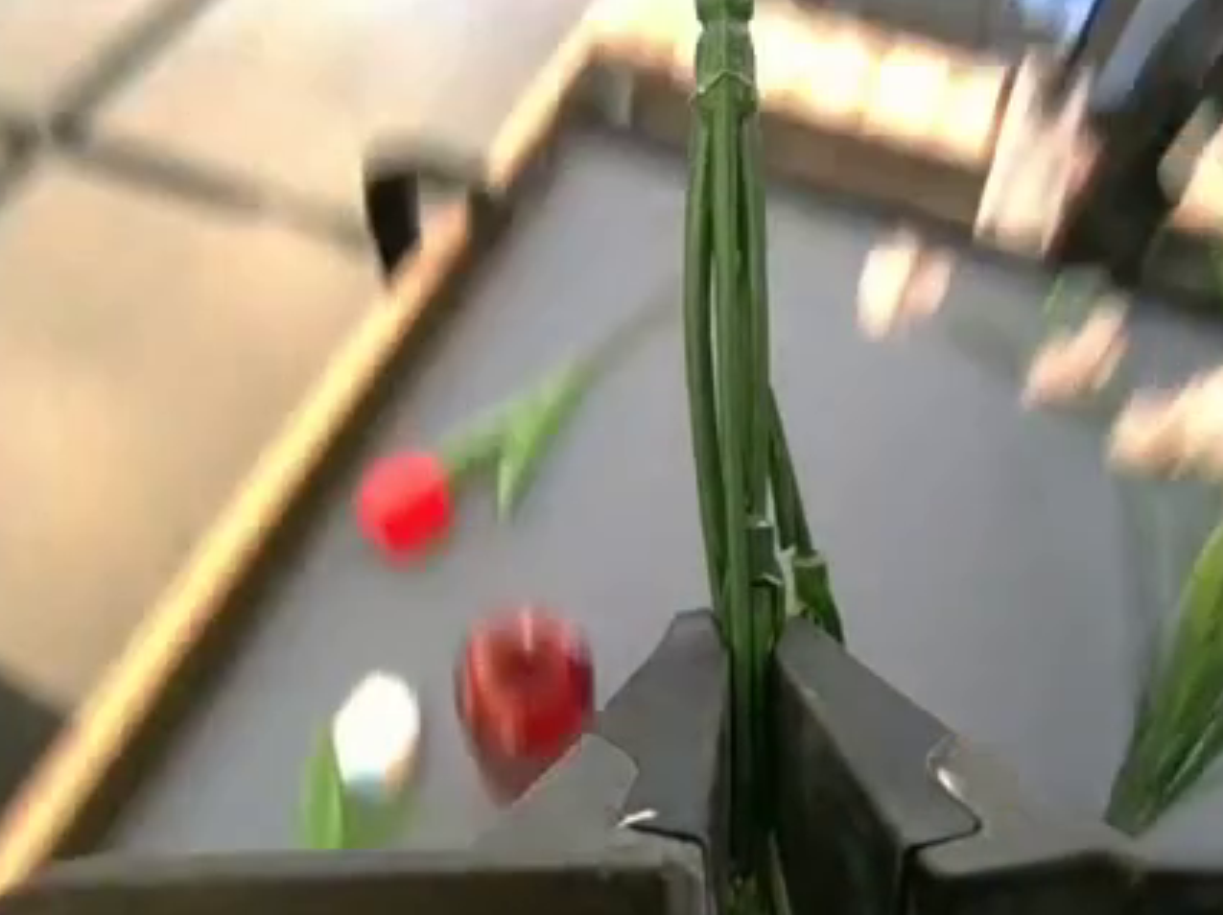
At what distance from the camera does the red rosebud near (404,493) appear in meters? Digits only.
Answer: 0.473
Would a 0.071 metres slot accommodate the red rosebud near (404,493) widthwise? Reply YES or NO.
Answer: YES
